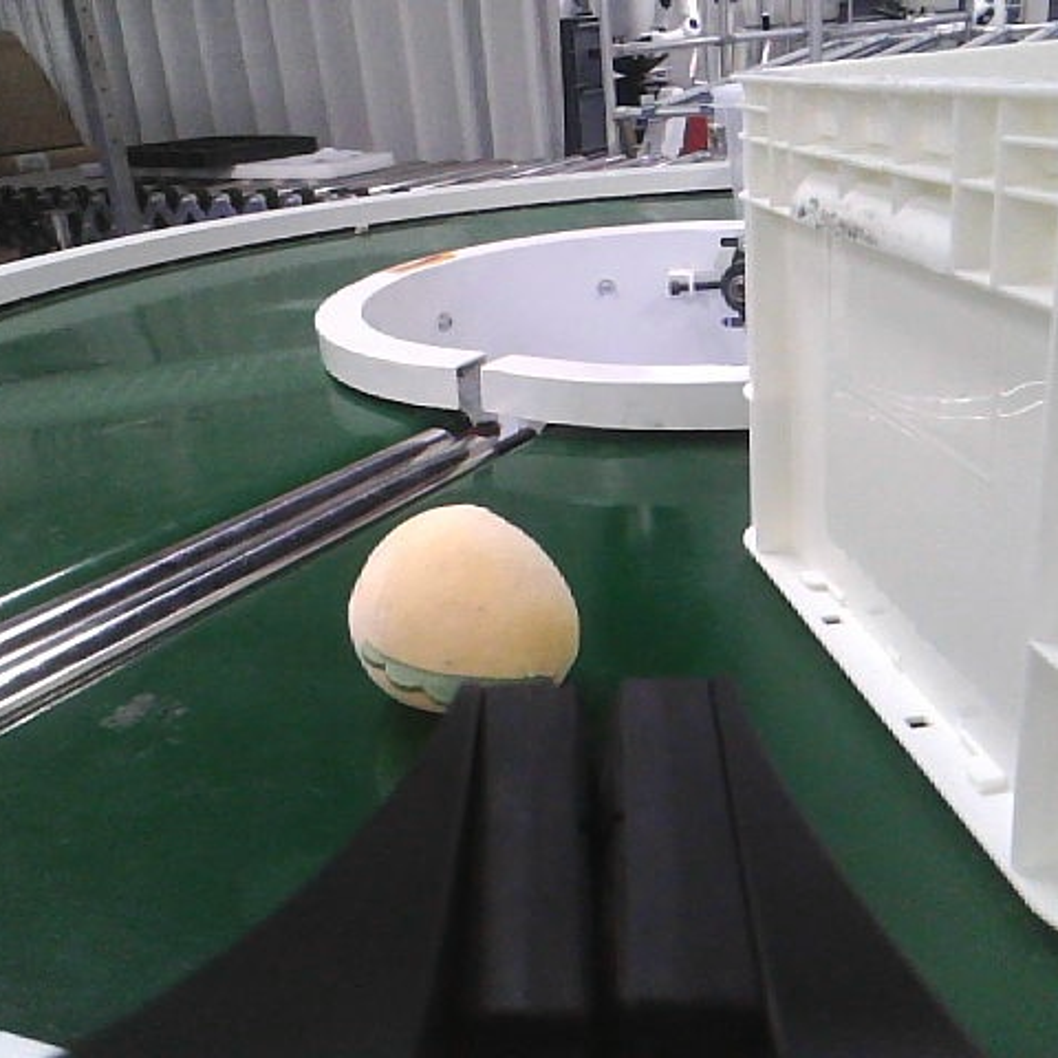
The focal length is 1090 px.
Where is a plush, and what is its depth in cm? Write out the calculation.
Location: (463, 607)
Edges: (349, 632), (565, 579)
Size in pixels = √((565 - 349)² + (632 - 579)²) = 222 px
True size ≈ 8.3 cm
Depth = focal length × true size / size in pixels = 1090 × 8.3 / 222 = 40.8 cm
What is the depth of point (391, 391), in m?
0.79
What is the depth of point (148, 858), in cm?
36.1
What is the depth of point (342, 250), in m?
1.51
